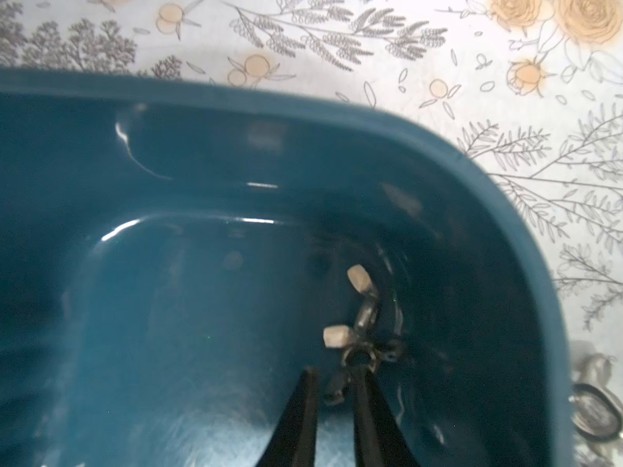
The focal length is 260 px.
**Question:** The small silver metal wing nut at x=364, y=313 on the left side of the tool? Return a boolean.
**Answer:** False

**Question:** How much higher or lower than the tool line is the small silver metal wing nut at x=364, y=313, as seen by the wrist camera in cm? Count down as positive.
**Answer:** -1.2

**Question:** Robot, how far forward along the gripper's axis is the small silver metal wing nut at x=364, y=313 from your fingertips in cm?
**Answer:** 2.0

